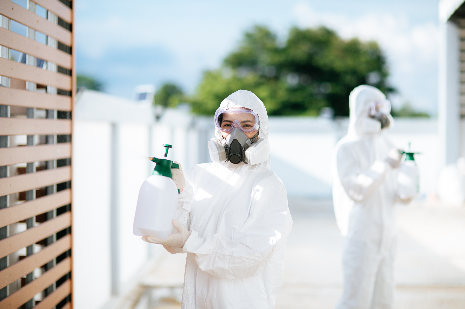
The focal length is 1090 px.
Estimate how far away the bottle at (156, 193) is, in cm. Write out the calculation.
Edge pixels: (164, 158), (151, 236)
True span: about 23.9 cm
Span in pixels = sqrt((164 - 151)^2 + (236 - 158)^2) = 79 px
Distance = focal length * true span / span in pixels = 1090 * 23.9 / 79 = 329.8 cm
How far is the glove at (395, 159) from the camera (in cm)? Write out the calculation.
Edge pixels: (400, 150), (392, 167)
True span: about 9.4 cm
Span in pixels = sqrt((400 - 392)^2 + (167 - 150)^2) = 19 px
Distance = focal length * true span / span in pixels = 1090 * 9.4 / 19 = 539.3 cm
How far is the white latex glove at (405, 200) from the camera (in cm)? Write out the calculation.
Edge pixels: (399, 200), (411, 200)
True span: about 6.1 cm
Span in pixels = 411 - 399 = 12 px
Distance = focal length * true span / span in pixels = 1090 * 6.1 / 12 = 554.1 cm
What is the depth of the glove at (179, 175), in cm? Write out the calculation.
Edge pixels: (174, 162), (182, 190)
True span: about 9.2 cm
Span in pixels = sqrt((182 - 174)^2 + (190 - 162)^2) = 29 px
Distance = focal length * true span / span in pixels = 1090 * 9.2 / 29 = 345.8 cm
